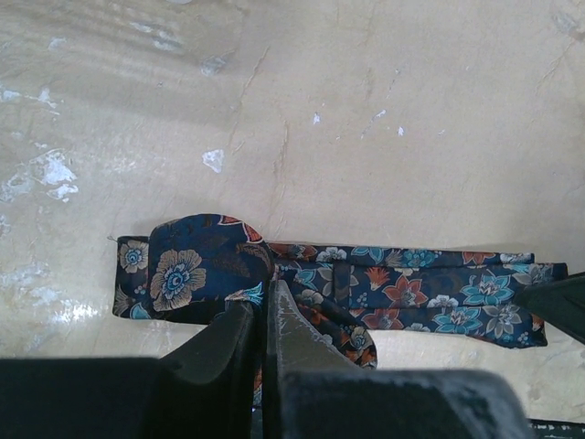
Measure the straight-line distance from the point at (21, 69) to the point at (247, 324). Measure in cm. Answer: 27 cm
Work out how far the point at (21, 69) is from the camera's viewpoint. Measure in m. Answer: 0.27 m
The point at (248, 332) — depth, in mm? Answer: 98 mm
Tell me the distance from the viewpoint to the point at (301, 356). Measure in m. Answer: 0.08 m
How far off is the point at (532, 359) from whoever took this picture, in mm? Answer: 357 mm
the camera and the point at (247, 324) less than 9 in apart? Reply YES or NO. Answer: YES
